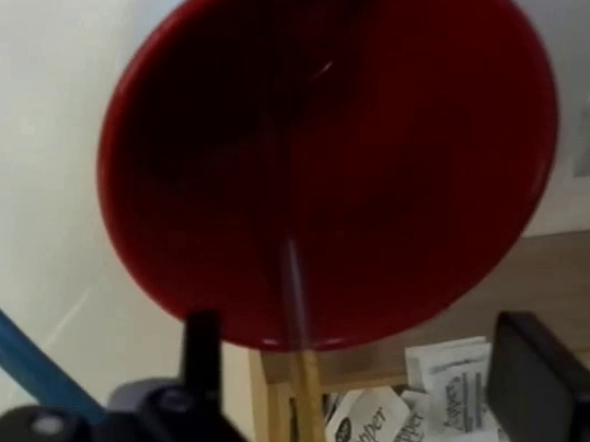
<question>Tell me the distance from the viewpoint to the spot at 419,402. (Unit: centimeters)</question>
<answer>26.6</answer>
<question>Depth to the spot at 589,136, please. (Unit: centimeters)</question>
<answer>30.2</answer>
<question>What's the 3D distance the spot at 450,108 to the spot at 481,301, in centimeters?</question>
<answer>11.5</answer>
